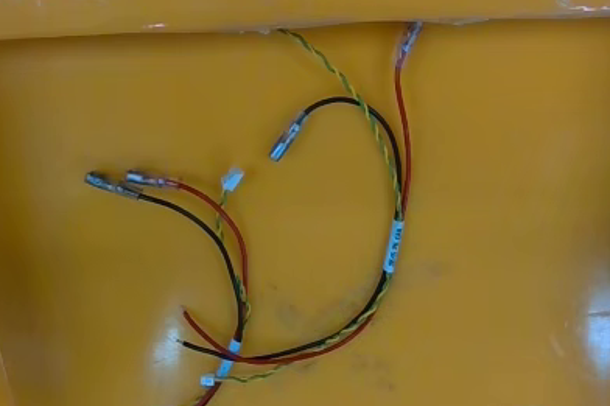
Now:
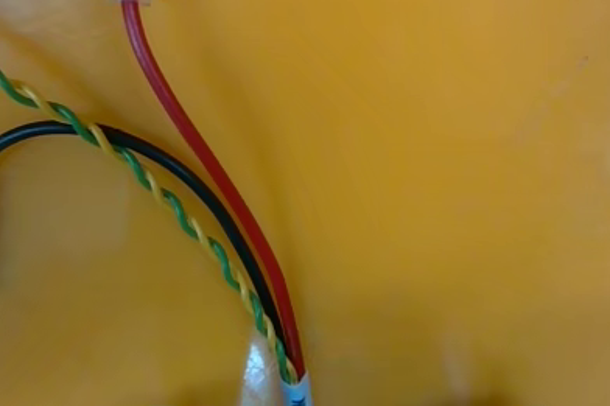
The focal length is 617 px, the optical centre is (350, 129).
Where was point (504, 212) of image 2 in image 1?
[497, 173]
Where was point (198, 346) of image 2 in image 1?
[366, 199]
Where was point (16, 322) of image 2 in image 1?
[300, 172]
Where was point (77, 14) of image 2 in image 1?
[373, 66]
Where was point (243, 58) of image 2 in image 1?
[424, 95]
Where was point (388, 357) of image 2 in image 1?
[437, 222]
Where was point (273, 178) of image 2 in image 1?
[419, 140]
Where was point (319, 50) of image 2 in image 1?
[451, 99]
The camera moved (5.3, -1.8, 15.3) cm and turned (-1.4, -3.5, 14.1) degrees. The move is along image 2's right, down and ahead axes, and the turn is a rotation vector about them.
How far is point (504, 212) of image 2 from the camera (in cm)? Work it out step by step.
In image 1: (497, 173)
Lens distortion: small
With the camera's turn undone = (497, 173) rotated by (1.4, 3.5, -14.1) degrees = (542, 116)
Parallax in y = 116 - 212 = -96 px
Pixels from centre = 116 - 129 = -13 px
Depth = (focal length × move down - pixels from centre × move ahead) / parallax = (617 × (-1.8) - (-13) × 15.3) / (-96) = (-1110.6 - (-198.9)) / (-96) = -911.7 / (-96) = 9.5 cm
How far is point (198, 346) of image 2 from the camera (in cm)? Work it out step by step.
In image 1: (366, 199)
Lens distortion: small
With the camera's turn undone = (366, 199) rotated by (1.4, 3.5, -14.1) degrees = (418, 174)
Parallax in x = 418 - 198 = 220 px
Pixels from centre = 418 - 350 = 68 px
Depth = (focal length × move right - pixels from centre × move ahead) / parallax = (617 × 5.3 - 68 × 15.3) / 220 = (3270.1 - 1040.4) / 220 = 2229.7 / 220 = 10.1 cm
